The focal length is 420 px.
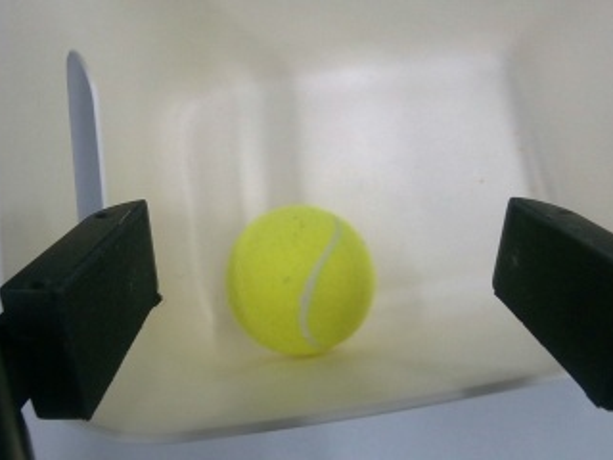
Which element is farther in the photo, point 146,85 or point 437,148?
point 437,148

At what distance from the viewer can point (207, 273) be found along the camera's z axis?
0.805ft

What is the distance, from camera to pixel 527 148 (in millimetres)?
263

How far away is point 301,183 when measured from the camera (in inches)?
10.12

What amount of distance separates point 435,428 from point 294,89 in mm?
219

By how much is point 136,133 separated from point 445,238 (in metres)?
0.18

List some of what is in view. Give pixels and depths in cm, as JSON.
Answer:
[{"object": "fuzzy yellow-green tennis ball", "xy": [301, 280], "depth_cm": 20.5}]

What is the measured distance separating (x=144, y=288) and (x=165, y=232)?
157 mm

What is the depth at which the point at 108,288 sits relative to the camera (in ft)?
0.26

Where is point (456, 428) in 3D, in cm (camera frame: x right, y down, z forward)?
(8.5, 11.2, 23.7)

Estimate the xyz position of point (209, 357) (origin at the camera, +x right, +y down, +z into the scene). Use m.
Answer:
(-0.054, 0.071, 0.231)

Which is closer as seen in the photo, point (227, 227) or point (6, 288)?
point (6, 288)

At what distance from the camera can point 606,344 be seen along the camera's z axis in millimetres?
74

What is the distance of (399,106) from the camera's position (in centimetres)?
26.8

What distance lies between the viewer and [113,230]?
8.3cm

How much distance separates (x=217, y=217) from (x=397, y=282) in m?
0.11

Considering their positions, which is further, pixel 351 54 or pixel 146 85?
pixel 351 54

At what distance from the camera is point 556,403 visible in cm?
24.3
